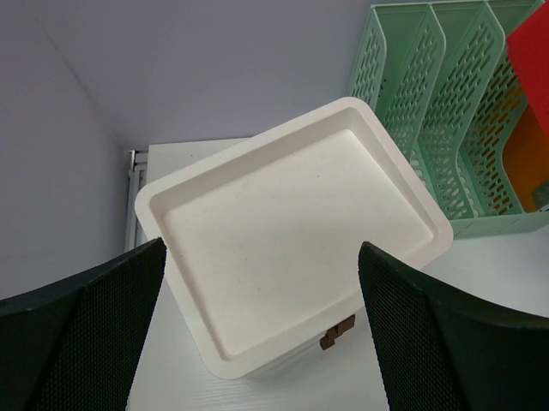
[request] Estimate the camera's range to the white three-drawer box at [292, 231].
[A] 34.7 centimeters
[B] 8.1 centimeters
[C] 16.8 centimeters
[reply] A
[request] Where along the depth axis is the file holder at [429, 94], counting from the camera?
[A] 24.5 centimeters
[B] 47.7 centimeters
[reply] B
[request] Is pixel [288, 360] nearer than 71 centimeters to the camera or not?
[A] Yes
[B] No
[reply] A
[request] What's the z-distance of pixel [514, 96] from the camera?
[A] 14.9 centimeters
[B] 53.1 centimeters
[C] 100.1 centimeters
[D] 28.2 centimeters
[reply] B
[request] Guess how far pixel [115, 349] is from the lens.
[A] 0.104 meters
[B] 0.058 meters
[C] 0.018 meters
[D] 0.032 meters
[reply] A
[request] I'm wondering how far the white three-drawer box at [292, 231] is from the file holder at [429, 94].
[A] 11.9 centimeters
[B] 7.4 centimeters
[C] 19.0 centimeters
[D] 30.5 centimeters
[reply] D
